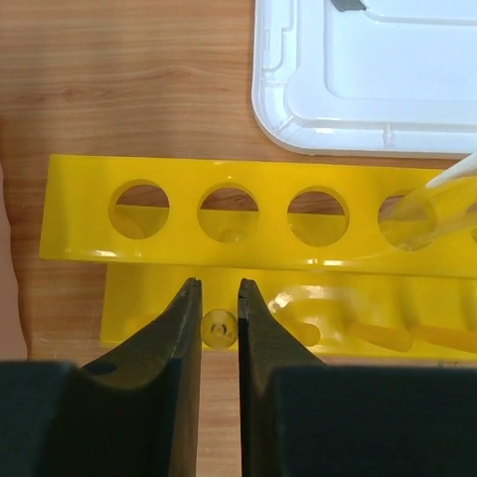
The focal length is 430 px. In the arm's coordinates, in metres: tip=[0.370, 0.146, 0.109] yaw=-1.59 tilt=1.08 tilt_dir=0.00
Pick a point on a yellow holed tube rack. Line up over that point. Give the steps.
Yellow holed tube rack: pixel (447, 305)
Spot straight below the gripper: (234, 305)
Gap right in the image ≈ 0.110 m
Gap up in the image ≈ 0.000 m
Image right, in the arm's axes = (cos(yaw), sin(yaw)) = (cos(-1.59), sin(-1.59)) = (-0.019, -1.000)
Image up, in the arm's axes = (-sin(yaw), cos(yaw)) = (1.000, -0.019)
Move = gap right × image right + gap up × image up = 0.110 × (-0.019, -1.000) + 0.000 × (1.000, -0.019) = (-0.002, -0.110) m
New position = tip + move = (0.370, 0.146) + (-0.002, -0.110) = (0.368, 0.036) m
Length of the move = √((-0.002)² + (-0.110)²) = 0.110 m
Already lined up (within 0.02 m)? 0.110 ≥ 0.02, so no
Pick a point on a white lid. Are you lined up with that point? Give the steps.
White lid: pixel (403, 77)
Spot straight below the gripper: (234, 305)
Gap right in the image ≈ 0.100 m
Gap up in the image ≈ 0.134 m
Image right, in the arm's axes = (cos(yaw), sin(yaw)) = (cos(-1.59), sin(-1.59)) = (-0.019, -1.000)
Image up, in the arm's axes = (-sin(yaw), cos(yaw)) = (1.000, -0.019)
Move = gap right × image right + gap up × image up = 0.100 × (-0.019, -1.000) + 0.134 × (1.000, -0.019) = (0.132, -0.103) m
New position = tip + move = (0.370, 0.146) + (0.132, -0.103) = (0.502, 0.043) m
Length of the move = √(0.132² + (-0.103)²) = 0.167 m
Lined up (within 0.02 m)? 0.167 ≥ 0.02, so no
